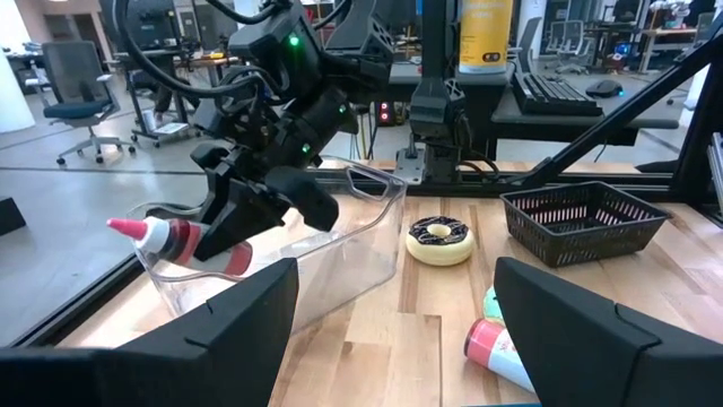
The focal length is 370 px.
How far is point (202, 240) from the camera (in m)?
0.320
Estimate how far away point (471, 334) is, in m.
0.297
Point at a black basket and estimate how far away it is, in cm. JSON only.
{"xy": [558, 214], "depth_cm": 50.3}
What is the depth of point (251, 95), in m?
0.313
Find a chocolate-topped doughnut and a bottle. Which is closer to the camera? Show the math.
Chocolate-topped doughnut: pixel (420, 232), depth ≈ 45.1 cm
Bottle: pixel (164, 237), depth ≈ 30.0 cm
Depths: 30.0 < 45.1
Closer to the camera: bottle
